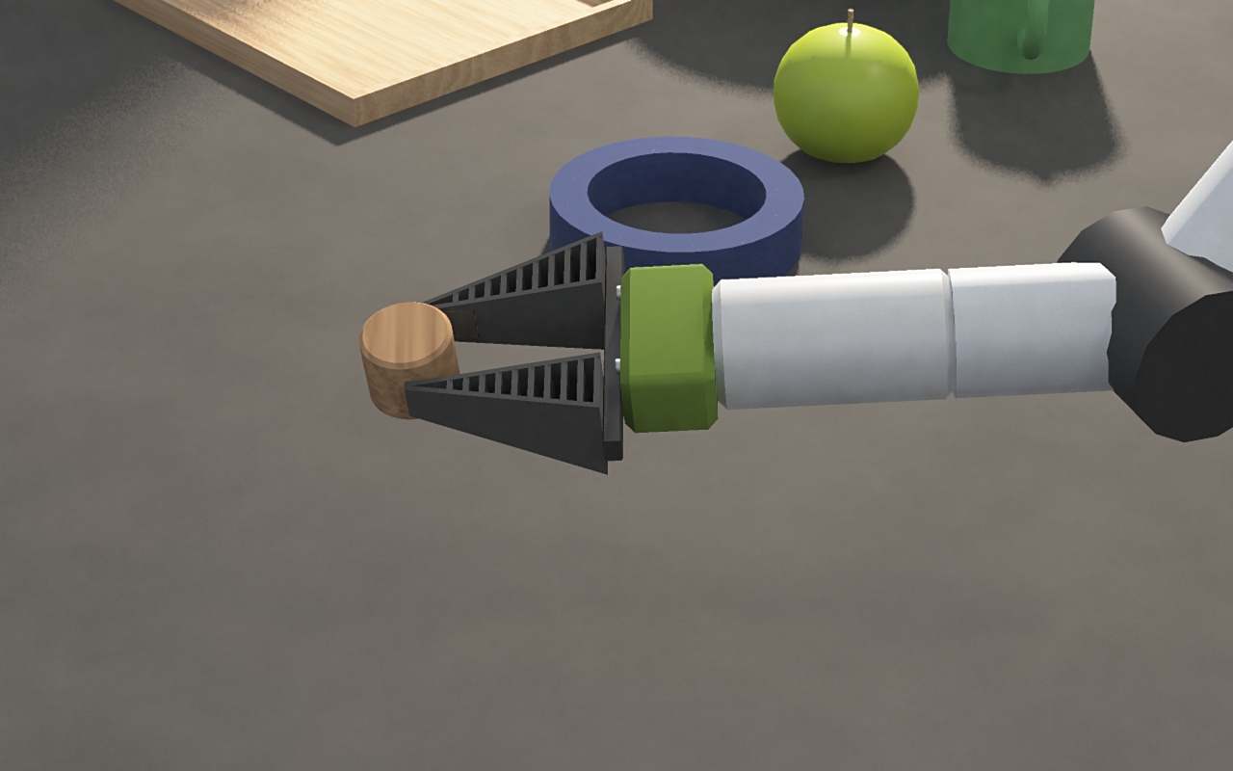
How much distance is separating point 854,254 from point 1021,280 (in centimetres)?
27.8

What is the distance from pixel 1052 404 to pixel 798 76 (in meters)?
0.225

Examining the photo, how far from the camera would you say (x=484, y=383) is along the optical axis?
35.59 inches

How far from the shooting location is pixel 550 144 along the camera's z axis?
1.265m

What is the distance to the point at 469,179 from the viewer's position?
1233 millimetres

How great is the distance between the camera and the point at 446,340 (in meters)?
0.915

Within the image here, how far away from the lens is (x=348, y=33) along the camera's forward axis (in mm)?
1362

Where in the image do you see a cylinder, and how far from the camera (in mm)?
(405,352), 912 mm

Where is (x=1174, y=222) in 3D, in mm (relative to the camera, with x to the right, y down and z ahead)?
(183, -53, 907)

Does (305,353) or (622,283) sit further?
(305,353)

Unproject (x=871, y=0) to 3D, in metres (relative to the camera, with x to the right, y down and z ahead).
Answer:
(0.130, -0.196, 1.412)

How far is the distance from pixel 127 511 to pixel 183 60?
1.299ft

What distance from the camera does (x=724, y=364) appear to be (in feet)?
2.956

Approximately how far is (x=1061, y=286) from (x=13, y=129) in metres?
0.570

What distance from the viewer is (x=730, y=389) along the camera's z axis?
906 millimetres

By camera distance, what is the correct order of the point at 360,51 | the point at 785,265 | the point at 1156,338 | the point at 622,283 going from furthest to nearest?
the point at 360,51 → the point at 785,265 → the point at 622,283 → the point at 1156,338

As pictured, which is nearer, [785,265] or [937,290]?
[937,290]

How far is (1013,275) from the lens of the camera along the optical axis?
0.904m
